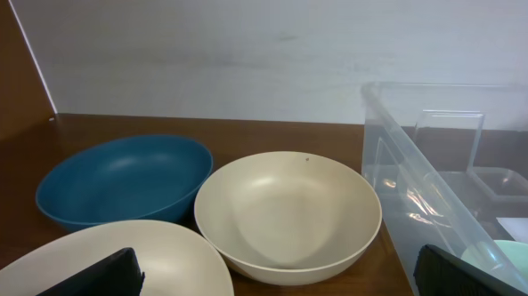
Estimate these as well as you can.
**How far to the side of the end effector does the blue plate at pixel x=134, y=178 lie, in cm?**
22 to the left

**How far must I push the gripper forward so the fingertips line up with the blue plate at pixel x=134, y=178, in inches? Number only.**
12

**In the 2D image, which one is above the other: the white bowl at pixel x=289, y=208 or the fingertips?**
the white bowl at pixel x=289, y=208

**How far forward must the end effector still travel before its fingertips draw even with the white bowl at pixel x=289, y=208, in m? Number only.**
0.24

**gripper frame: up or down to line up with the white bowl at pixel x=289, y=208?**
down

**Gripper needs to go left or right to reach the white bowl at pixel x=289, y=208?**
right

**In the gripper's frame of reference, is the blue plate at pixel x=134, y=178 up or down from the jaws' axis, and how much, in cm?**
14 down

